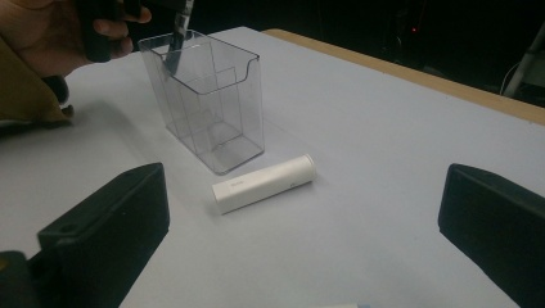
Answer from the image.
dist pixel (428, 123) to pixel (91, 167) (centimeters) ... 37.6
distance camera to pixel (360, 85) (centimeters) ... 41.9
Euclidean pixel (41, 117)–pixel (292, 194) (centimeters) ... 31.9
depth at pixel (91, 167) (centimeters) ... 28.3
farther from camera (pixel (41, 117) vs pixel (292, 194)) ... pixel (41, 117)
